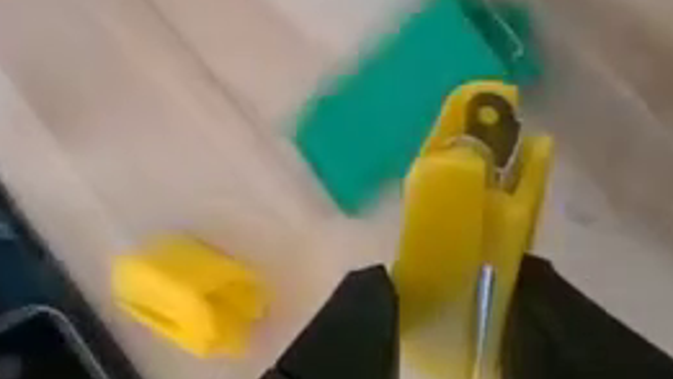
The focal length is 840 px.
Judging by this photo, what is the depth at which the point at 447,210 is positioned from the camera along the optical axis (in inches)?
3.67

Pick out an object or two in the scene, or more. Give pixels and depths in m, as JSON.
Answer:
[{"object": "green block", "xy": [398, 109], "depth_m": 0.121}, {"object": "small yellow clip-like block", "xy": [462, 210], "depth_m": 0.093}]

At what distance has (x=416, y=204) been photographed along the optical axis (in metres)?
0.094

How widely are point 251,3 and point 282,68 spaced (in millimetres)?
15

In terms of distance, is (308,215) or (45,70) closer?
(308,215)

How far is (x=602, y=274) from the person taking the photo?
13.2 centimetres

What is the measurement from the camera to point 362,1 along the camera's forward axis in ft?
0.485

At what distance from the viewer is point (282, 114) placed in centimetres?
17.3

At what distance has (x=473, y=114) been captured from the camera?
9.9 cm

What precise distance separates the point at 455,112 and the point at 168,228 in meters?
0.136

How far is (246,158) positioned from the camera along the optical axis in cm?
18.7

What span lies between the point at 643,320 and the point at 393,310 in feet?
0.192

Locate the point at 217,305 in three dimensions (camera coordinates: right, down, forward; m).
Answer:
(-0.026, 0.025, 0.184)

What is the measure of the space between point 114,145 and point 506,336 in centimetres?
15.6

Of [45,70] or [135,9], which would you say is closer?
[135,9]

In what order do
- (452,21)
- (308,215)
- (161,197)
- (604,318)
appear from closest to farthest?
(604,318)
(452,21)
(308,215)
(161,197)

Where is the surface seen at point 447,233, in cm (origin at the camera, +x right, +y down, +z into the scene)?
(1.3, 0.5, 9.4)

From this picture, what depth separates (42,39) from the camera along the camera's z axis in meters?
0.233
